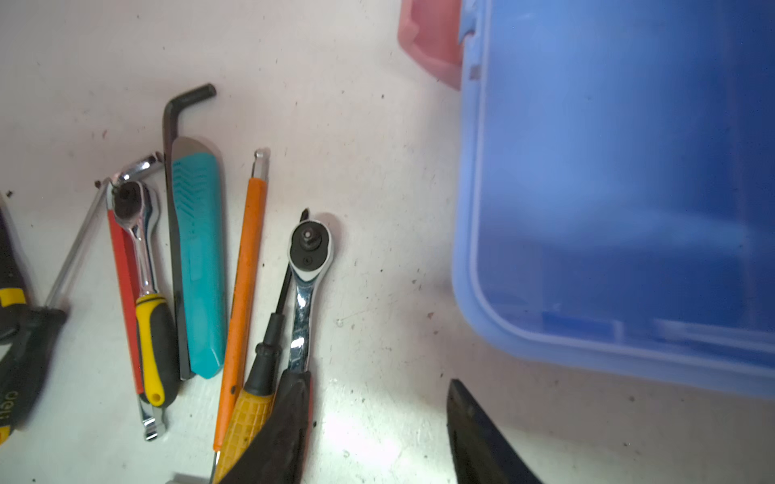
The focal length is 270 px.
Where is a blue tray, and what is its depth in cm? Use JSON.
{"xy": [614, 271], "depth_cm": 14.3}
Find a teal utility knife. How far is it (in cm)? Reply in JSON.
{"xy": [195, 163], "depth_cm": 18.9}
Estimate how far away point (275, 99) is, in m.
0.206
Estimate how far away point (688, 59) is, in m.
0.156
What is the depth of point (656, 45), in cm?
16.1
